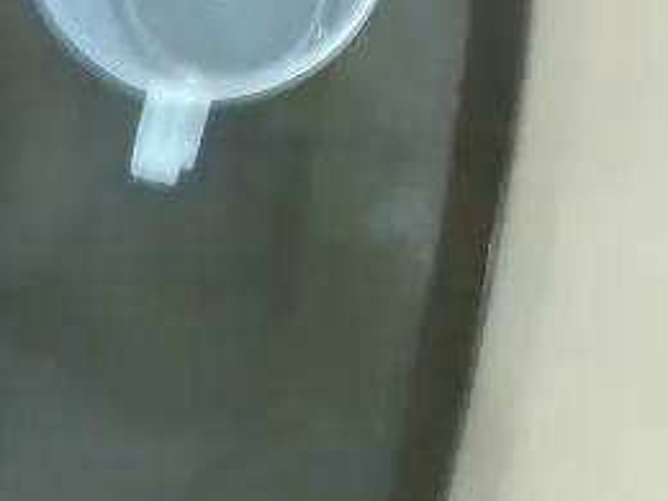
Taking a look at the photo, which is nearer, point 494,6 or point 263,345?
point 494,6

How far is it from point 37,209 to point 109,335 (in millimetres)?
57

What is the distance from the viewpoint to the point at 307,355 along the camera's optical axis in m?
0.366

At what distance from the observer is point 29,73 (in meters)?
0.343

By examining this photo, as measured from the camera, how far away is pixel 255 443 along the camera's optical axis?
37.0 centimetres

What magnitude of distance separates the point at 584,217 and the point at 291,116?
12.3cm

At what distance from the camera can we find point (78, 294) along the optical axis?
35.6 cm

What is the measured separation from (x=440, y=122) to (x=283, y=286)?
8.8 centimetres

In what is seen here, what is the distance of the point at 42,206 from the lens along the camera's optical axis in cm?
35.0

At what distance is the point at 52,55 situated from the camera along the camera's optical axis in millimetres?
343

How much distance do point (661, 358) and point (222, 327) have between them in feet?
0.608

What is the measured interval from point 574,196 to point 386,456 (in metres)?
0.129

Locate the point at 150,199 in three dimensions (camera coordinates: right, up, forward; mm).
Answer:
(-70, 20, 353)

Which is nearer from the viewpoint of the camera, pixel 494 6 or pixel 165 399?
pixel 494 6

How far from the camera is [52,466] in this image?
1.200 ft

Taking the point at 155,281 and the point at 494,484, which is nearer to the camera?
the point at 155,281

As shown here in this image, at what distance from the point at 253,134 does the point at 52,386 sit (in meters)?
0.129

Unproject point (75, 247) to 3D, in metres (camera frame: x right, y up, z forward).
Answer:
(-0.100, 0.002, 0.354)

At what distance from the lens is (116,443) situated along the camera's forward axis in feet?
1.201

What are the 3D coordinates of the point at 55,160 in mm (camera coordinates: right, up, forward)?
(-106, 36, 348)

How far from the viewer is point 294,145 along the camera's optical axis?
354mm
